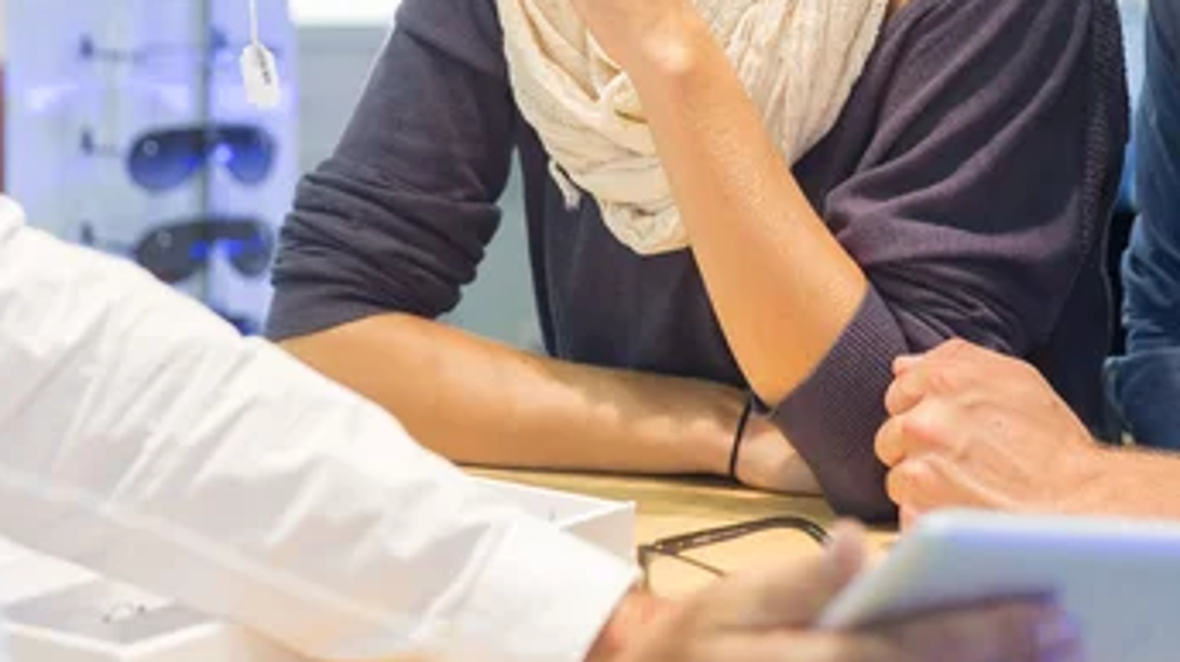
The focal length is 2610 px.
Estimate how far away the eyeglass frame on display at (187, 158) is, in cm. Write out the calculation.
Endpoints: (123, 160), (276, 148)
Real span ≈ 28.6 cm
Span in pixels = √((276 − 123)² + (160 − 148)²) = 153 px
Depth = focal length × real span ÷ span in pixels = 2610 × 28.6 ÷ 153 = 487.9 cm
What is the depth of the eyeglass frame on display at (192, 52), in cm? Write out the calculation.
Endpoints: (75, 45), (286, 52)
Real span ≈ 38.8 cm
Span in pixels = √((286 − 75)² + (52 − 45)²) = 211 px
Depth = focal length × real span ÷ span in pixels = 2610 × 38.8 ÷ 211 = 479.9 cm
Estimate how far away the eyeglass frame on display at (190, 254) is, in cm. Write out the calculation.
Endpoints: (126, 253), (273, 240)
Real span ≈ 27.4 cm
Span in pixels = √((273 − 126)² + (253 − 240)²) = 148 px
Depth = focal length × real span ÷ span in pixels = 2610 × 27.4 ÷ 148 = 483.2 cm
